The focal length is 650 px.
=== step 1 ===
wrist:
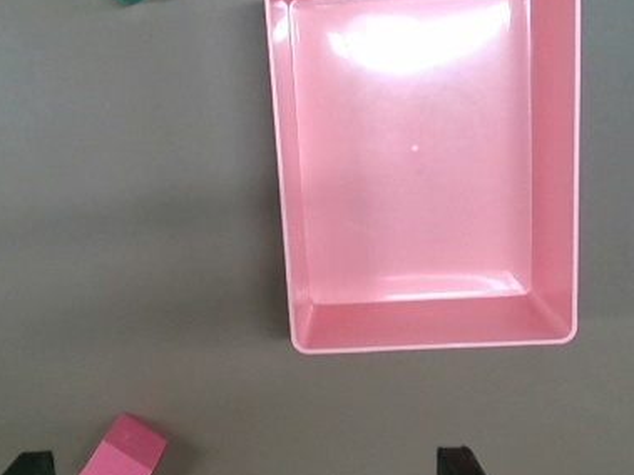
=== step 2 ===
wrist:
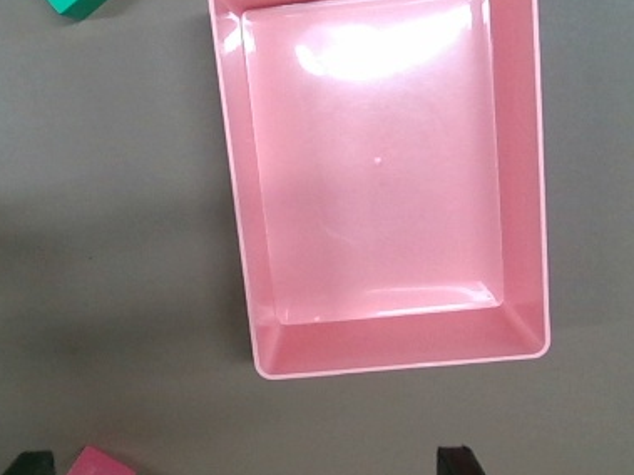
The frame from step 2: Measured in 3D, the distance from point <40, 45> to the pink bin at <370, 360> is 411 mm.
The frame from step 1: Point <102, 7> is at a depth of 603 mm.
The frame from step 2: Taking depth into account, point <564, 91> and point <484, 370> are 274 mm apart.
